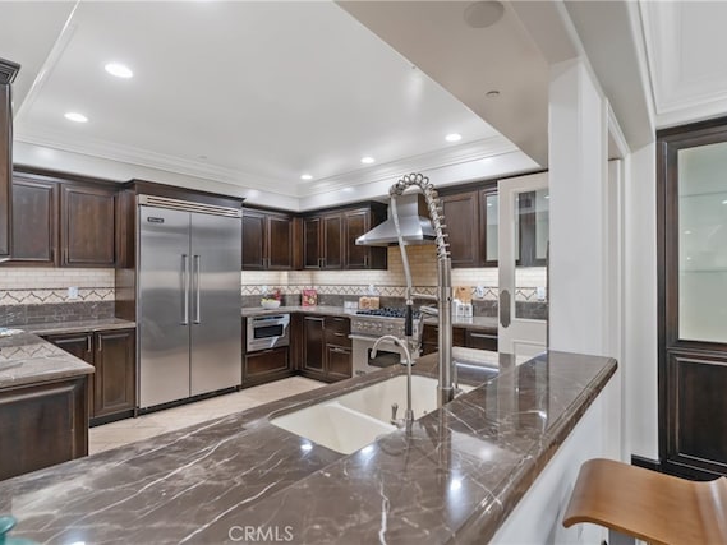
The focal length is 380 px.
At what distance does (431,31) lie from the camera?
4.42 feet

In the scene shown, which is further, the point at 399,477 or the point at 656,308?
the point at 656,308

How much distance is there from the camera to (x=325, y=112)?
10.2 ft

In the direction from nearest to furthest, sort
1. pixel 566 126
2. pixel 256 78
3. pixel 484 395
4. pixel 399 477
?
1. pixel 399 477
2. pixel 484 395
3. pixel 566 126
4. pixel 256 78

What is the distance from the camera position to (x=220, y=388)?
445 cm

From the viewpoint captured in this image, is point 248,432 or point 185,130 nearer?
point 248,432

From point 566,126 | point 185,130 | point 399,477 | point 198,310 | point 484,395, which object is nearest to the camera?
point 399,477

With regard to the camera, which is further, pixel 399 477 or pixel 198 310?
pixel 198 310

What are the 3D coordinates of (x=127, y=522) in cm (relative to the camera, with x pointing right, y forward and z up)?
(-37, 63, -40)

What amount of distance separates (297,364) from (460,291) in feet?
7.99

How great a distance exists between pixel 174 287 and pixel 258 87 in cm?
234

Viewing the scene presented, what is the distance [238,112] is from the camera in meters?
3.12

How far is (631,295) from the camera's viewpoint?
2686mm

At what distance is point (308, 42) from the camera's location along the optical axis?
7.10ft

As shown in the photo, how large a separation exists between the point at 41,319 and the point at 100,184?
1.44m

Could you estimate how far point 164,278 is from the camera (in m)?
4.00

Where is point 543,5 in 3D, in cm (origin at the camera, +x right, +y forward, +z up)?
(54, 113, 80)

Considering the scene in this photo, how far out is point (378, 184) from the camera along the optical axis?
4.69 metres

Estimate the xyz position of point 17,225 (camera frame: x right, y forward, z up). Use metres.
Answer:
(-3.05, 3.55, 0.42)

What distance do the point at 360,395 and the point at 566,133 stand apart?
1.31 m

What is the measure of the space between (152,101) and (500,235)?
286 cm

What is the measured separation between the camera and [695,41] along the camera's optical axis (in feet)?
6.47

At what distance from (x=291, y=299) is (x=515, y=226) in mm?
3819
